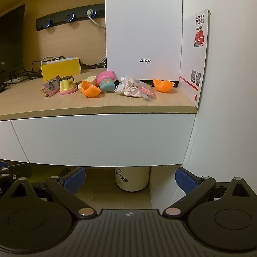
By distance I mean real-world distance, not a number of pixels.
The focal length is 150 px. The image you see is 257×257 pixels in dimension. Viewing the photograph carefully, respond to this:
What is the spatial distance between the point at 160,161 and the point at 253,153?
0.251 metres

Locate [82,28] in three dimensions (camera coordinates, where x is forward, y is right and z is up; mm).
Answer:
(607, -240, 522)

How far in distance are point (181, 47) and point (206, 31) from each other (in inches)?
5.58

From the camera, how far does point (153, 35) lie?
0.320m

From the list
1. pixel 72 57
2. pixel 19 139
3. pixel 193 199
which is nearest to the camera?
pixel 193 199

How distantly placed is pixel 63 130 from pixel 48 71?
0.413m

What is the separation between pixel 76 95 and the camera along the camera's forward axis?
1.166ft

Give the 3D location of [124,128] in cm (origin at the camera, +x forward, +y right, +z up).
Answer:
(31.6, -0.9, 0.1)

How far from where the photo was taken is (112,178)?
98.6 cm

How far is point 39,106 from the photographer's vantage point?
31.0 cm

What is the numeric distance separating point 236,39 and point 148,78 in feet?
0.868

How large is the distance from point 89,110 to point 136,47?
0.665 ft

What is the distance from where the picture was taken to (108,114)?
0.984 feet

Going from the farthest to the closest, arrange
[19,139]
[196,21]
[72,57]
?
[72,57] > [19,139] > [196,21]

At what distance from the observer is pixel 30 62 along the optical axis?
680 mm

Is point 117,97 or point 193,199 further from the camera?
point 117,97

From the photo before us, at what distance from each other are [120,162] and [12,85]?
76.8cm

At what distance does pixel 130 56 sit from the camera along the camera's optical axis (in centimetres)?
34.8

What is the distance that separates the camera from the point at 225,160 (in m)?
0.200

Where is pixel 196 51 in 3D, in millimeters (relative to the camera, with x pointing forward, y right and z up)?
(263, 145, 169)

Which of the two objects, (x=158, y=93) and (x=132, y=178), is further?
(x=132, y=178)

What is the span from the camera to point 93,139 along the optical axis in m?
0.329
